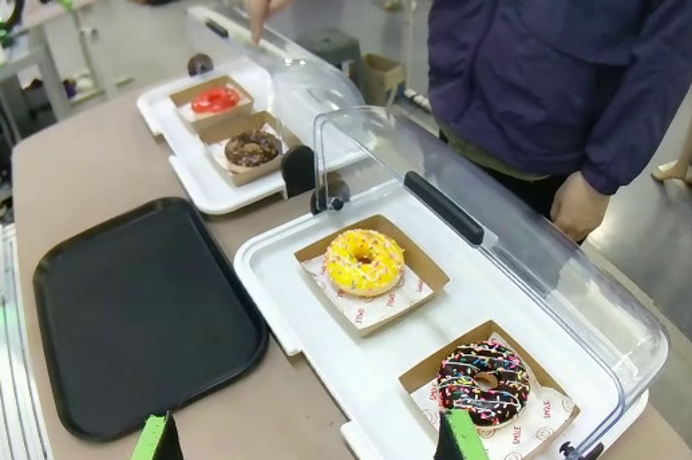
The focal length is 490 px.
Question: If this photo were flipped left-to-right, would the chocolate donut at (491, 364) be to the right or left of the yellow donut at (363, 260)?
Answer: left

Question: If we want the yellow donut at (363, 260) and the chocolate donut at (491, 364) less likely to touch, which way should the yellow donut at (363, 260) be nudged sideways in the picture, left or right?
Answer: left

Question: For the black tray at (149, 320) to come late in a sideways sweep across the picture, which side should the sweep start on, left or right?
Answer: right

Question: Would a computed width ratio of the black tray at (149, 320) over the chocolate donut at (491, 364) above one be a mistake?
Answer: no

Question: Turn the image a quarter turn anticlockwise: which of the chocolate donut at (491, 364) or the yellow donut at (363, 260) is then nearer the right-hand edge?
Answer: the chocolate donut

